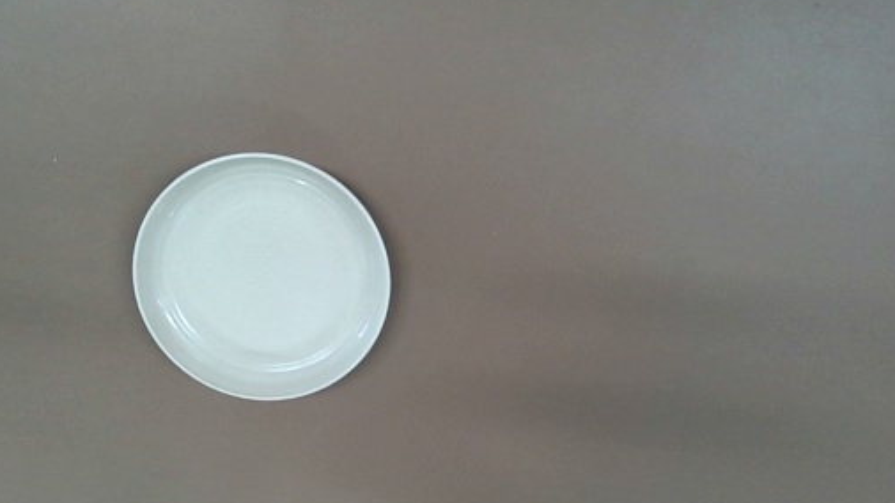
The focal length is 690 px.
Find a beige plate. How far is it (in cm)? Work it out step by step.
Pixel: (263, 277)
Edge pixels: (132, 278), (392, 278)
Size in pixels = 392 - 132 = 260 px
True size ~ 20.2 cm
Distance from the camera = focal length * true size / size in pixels = 690 * 20.2 / 260 = 53.6 cm
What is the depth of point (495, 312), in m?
0.564
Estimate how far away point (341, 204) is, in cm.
52.4
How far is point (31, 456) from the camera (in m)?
0.612
